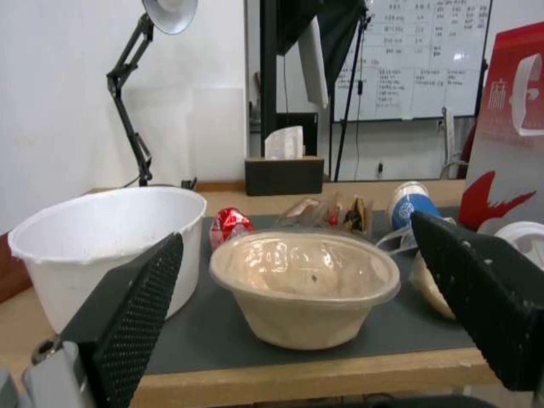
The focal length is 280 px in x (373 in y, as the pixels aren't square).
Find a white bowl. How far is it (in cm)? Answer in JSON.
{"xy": [303, 285], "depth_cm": 35.6}
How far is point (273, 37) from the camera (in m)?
0.934
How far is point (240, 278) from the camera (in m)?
0.324
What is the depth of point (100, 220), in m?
0.438
